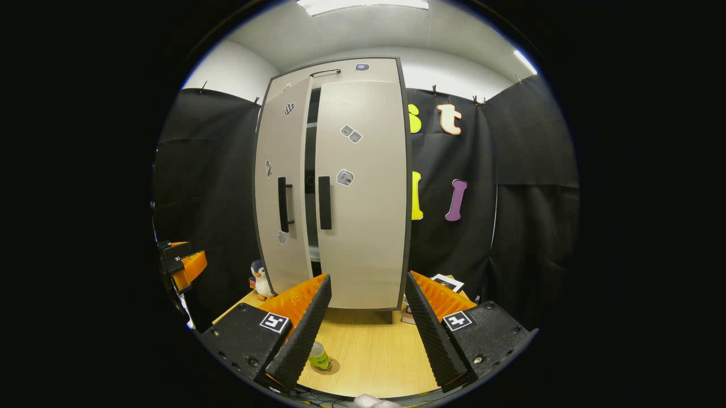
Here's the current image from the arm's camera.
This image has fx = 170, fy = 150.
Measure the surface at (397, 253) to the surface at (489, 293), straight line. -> Straight line: 1186 mm.
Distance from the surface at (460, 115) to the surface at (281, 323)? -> That's roughly 1427 mm.
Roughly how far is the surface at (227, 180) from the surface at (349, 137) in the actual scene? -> Looks like 993 mm.
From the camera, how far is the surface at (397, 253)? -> Close to 462 mm.
